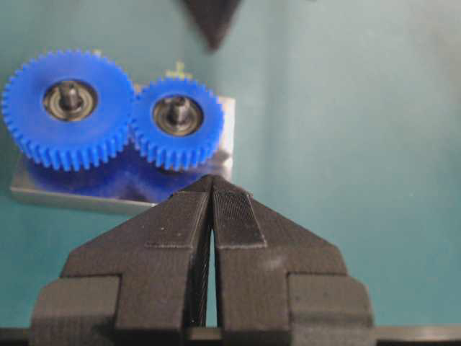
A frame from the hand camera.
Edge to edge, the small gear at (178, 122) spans 5.9 cm.
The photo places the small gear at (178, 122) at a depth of 29.6 cm.
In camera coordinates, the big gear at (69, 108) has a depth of 28.9 cm.
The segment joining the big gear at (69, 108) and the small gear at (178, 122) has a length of 6.9 cm.
